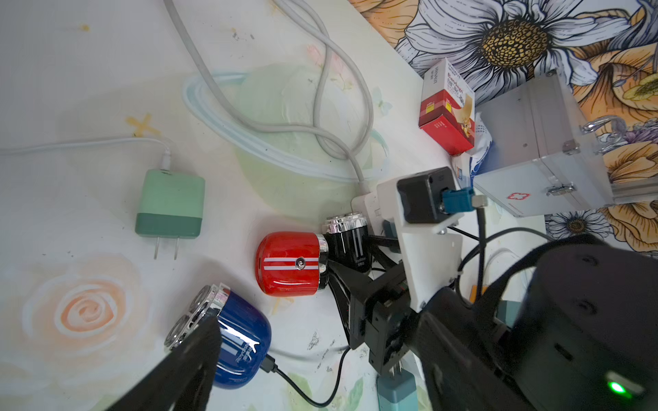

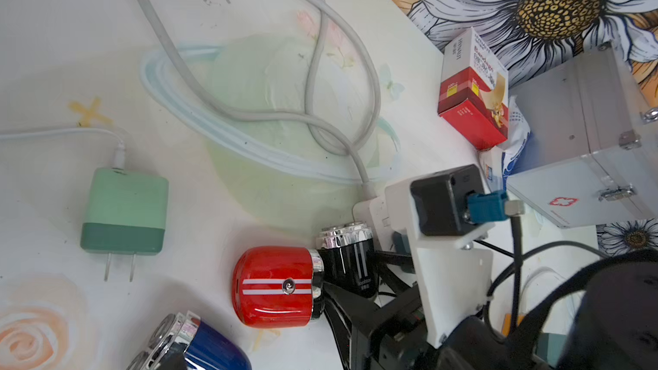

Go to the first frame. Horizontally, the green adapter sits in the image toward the left.
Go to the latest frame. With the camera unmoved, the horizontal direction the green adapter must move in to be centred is right.
